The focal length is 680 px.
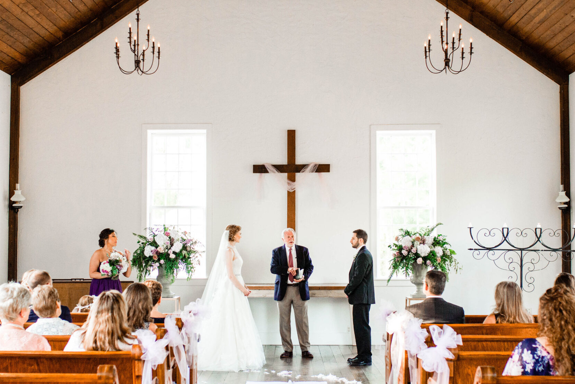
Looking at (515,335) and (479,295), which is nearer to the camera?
(515,335)

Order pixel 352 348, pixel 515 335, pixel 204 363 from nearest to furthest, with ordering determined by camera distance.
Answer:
pixel 515 335, pixel 204 363, pixel 352 348

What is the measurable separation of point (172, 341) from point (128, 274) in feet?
12.0

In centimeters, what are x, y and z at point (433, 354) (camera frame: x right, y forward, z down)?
(86, 398, 95)

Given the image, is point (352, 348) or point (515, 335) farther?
point (352, 348)

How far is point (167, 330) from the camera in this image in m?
4.58

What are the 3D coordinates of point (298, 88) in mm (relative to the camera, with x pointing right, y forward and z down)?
(137, 8920, -1340)

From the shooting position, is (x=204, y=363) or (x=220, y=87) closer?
(x=204, y=363)

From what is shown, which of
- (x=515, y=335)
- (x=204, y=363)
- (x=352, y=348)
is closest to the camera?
(x=515, y=335)

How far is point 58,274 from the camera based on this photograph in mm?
8831

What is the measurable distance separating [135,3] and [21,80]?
1.80m

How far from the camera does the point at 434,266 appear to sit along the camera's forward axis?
8116 millimetres

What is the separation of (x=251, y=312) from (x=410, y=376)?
125 inches

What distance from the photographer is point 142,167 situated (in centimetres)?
893

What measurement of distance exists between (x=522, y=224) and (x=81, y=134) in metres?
5.84

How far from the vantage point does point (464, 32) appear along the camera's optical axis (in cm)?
883

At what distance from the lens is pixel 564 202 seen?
28.3 ft

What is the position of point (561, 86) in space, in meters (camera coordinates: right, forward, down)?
(3.53, 8.82, -1.36)

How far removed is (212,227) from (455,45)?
12.7 ft

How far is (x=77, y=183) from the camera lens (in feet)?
29.2

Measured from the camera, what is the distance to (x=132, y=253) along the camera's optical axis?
8767 mm

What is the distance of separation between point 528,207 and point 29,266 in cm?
649

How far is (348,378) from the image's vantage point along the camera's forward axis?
6522mm
